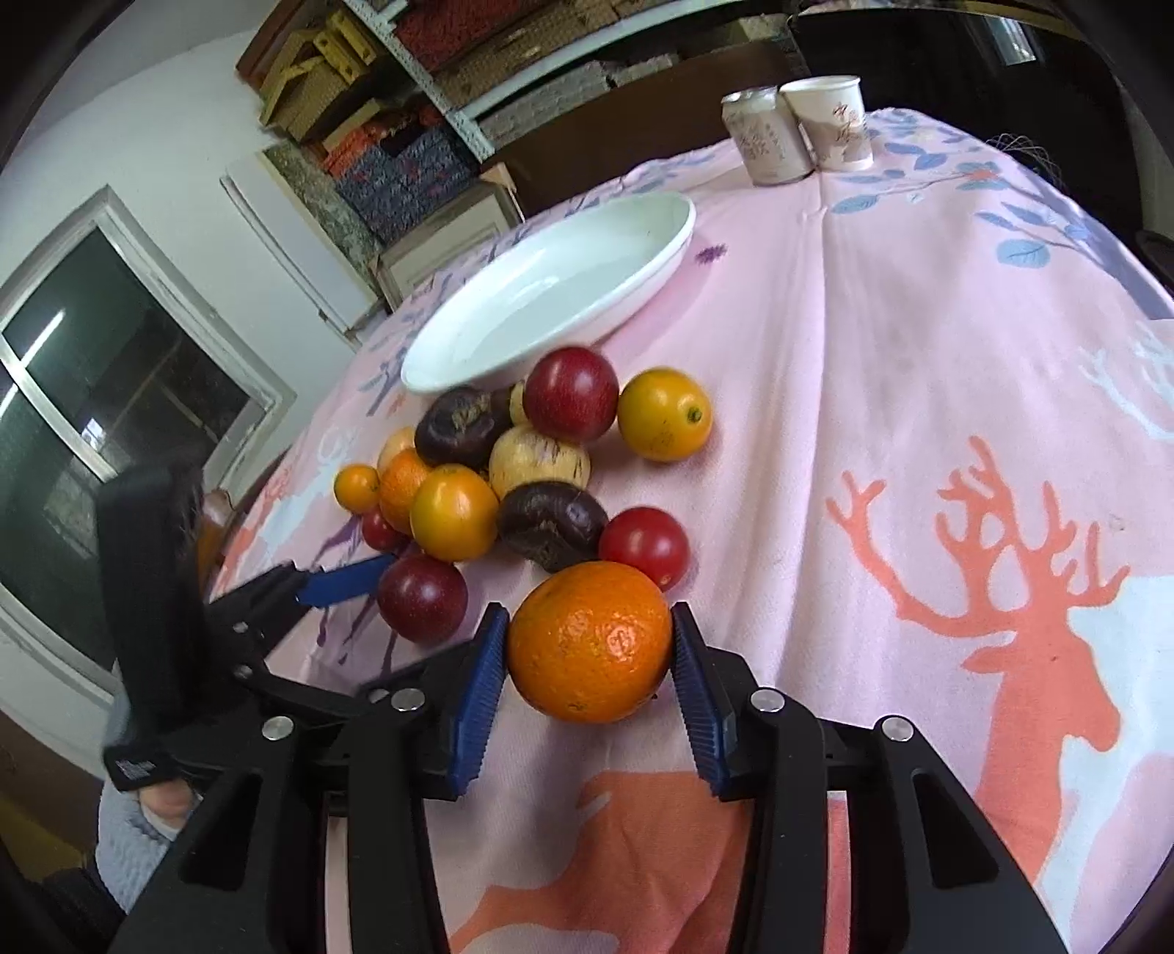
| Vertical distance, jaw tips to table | 1.7 cm |
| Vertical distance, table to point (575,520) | 2.3 cm |
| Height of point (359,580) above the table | 1.7 cm |
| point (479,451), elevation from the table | 2.6 cm |
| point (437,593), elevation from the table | 2.0 cm |
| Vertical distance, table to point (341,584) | 2.5 cm |
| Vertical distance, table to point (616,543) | 1.8 cm |
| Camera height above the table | 12.5 cm |
